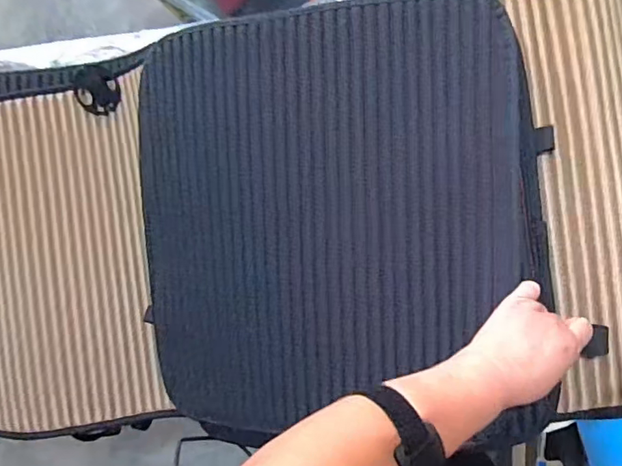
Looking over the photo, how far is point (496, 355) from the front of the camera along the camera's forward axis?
39.3 cm

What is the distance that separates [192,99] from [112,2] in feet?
3.280

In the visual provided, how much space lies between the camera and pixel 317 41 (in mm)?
563

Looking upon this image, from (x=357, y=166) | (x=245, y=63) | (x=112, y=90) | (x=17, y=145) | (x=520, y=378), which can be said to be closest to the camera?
(x=520, y=378)

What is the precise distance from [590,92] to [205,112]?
407mm

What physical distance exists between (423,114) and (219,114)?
0.743 feet

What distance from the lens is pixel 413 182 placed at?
0.516 meters

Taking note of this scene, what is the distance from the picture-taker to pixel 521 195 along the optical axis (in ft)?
1.577

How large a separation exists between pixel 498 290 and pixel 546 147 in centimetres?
15.3

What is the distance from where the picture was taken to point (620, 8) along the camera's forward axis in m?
0.535

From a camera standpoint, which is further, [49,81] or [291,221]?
[49,81]

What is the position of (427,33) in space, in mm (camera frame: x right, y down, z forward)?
(120, -201, 525)

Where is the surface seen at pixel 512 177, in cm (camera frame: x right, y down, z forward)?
(19.1, -5.2, 47.6)

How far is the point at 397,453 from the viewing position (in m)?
0.320

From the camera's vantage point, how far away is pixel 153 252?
66.3 centimetres

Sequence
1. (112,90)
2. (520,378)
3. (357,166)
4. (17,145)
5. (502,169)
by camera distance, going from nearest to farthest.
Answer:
(520,378) → (502,169) → (357,166) → (112,90) → (17,145)

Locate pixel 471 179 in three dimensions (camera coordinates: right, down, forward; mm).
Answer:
(156, -51, 490)

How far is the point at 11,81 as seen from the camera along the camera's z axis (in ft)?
2.759

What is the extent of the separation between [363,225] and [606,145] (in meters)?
0.255

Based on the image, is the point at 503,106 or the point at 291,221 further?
the point at 291,221

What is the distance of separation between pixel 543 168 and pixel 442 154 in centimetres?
10.1

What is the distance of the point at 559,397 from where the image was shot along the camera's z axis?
18.61 inches

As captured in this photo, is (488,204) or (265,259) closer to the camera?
(488,204)
